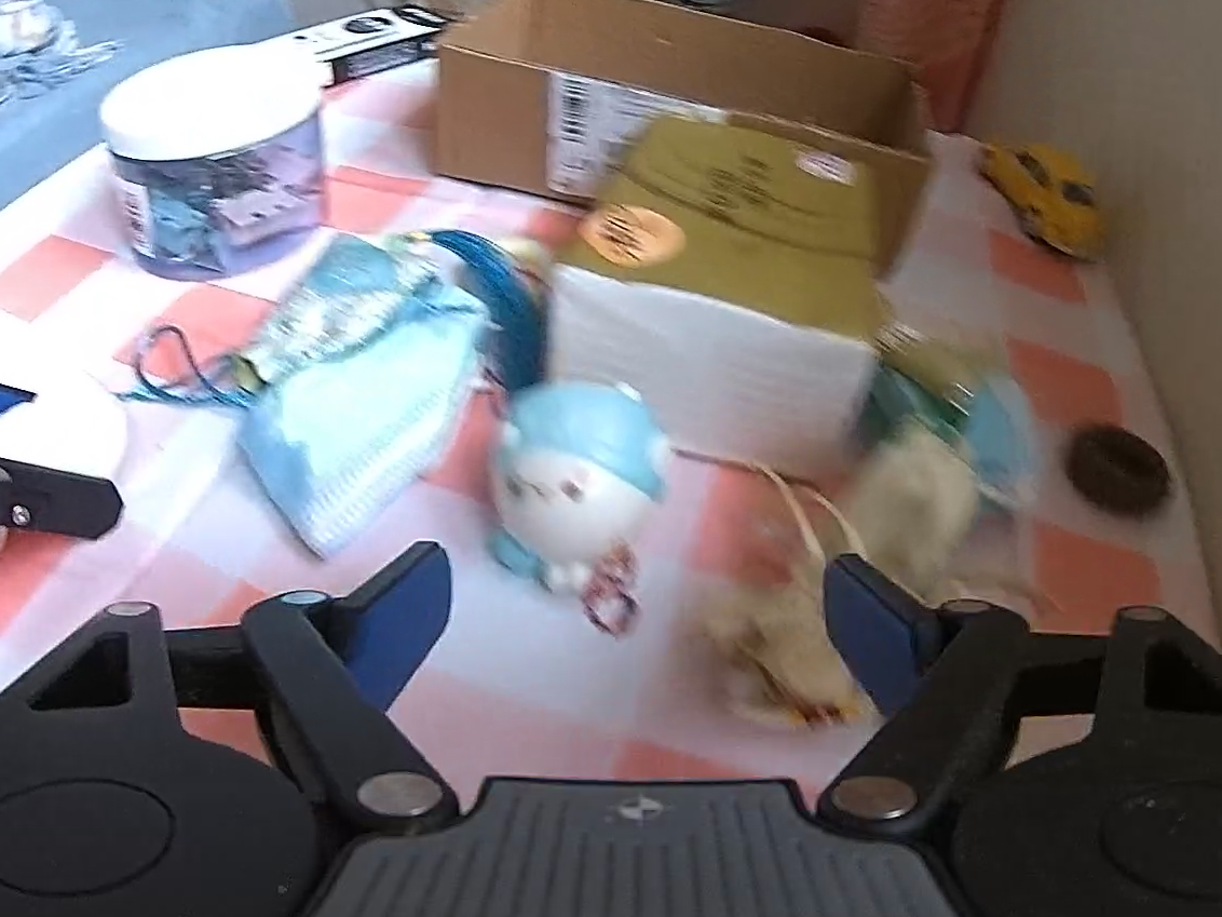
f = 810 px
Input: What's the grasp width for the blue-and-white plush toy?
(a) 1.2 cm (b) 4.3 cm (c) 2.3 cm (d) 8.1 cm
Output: (b)
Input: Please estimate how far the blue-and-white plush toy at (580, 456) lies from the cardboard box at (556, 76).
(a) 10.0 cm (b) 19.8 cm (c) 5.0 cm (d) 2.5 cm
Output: (b)
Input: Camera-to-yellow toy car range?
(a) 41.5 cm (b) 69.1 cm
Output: (a)
